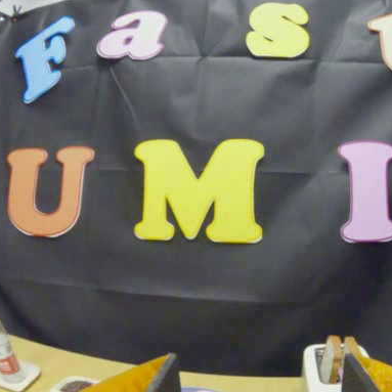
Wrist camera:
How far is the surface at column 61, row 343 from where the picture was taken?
88 centimetres
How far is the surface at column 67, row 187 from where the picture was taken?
92 centimetres
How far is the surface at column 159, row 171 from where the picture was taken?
88 centimetres
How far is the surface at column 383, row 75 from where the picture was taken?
78 centimetres
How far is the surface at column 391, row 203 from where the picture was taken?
74 centimetres
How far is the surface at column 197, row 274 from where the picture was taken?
83 centimetres
